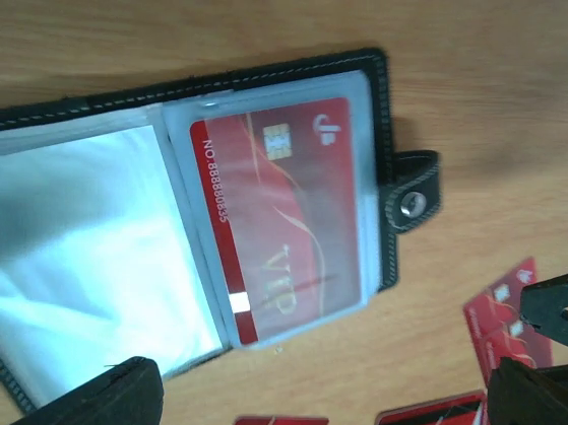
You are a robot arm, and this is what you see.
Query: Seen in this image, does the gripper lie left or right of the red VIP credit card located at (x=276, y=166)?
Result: Right.
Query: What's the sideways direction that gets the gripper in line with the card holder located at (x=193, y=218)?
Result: Left.
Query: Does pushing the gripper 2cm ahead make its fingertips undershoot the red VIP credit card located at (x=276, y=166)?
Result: Yes.
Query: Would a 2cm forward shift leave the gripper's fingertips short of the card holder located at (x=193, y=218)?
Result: Yes.
